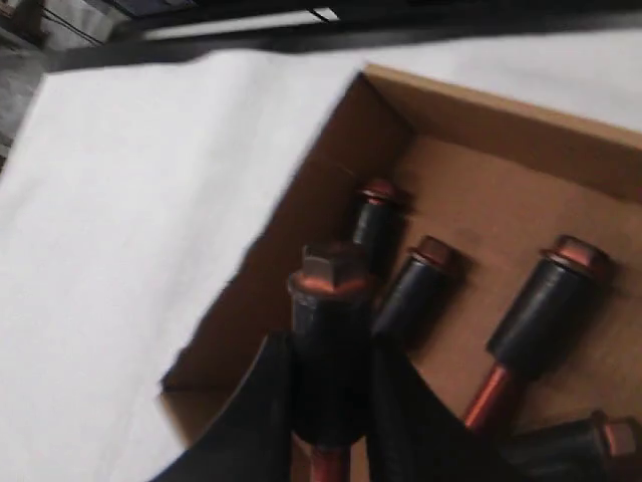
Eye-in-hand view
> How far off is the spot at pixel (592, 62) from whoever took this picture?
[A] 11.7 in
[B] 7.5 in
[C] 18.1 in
B
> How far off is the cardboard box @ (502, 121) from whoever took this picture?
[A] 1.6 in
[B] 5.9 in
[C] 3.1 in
B
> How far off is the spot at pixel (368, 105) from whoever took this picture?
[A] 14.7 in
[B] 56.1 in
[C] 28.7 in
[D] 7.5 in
D
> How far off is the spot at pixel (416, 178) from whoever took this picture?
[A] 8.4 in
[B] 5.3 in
A
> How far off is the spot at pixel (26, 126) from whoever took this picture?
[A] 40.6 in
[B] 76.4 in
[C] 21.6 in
C
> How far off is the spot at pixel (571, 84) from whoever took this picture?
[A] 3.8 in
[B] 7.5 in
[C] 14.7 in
B
